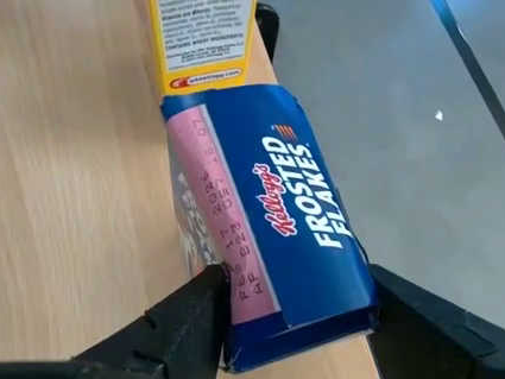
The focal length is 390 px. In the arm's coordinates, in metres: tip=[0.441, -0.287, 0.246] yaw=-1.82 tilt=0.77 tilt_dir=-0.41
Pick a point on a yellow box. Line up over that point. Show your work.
Yellow box: at (197, 30)
Where the gripper would land: (298, 279)
Gap right in the image ~ -0.035 m
Gap up in the image ~ 0.104 m
Image right, in the arm's axes = (cos(yaw), sin(yaw)) = (cos(-1.82), sin(-1.82)) = (-0.247, -0.969)
Image up, in the arm's axes = (-sin(yaw), cos(yaw)) = (0.969, -0.247)
Move = gap right * image right + gap up * image up = -0.035 * (-0.247, -0.969) + 0.104 * (0.969, -0.247) = (0.109, 0.008) m
Target = tip + move = (0.441, -0.287) + (0.109, 0.008) = (0.550, -0.279) m
Length of the move = sqrt(0.109**2 + 0.008**2) = 0.109 m
Lined up before moving (within 0.02 m)? 0.109 >= 0.02, so no
